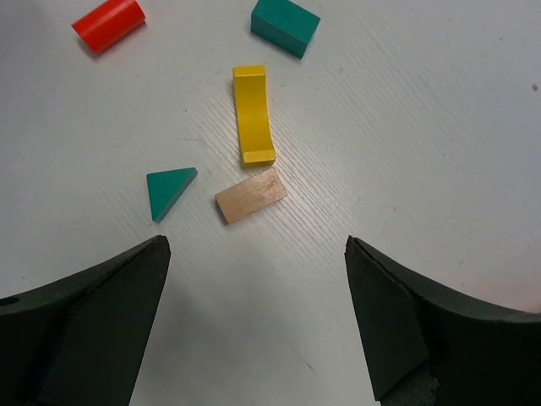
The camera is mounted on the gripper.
Using depth, how far is the teal cube at (281, 21) from the teal triangle at (167, 185) in m? 0.16 m
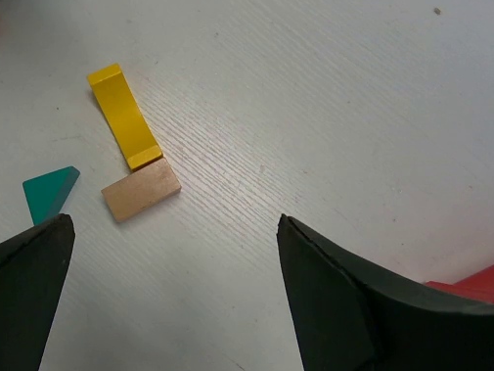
Using depth, how far is the teal triangle at (48, 190) from the tan block at (150, 185) in m? 0.07 m
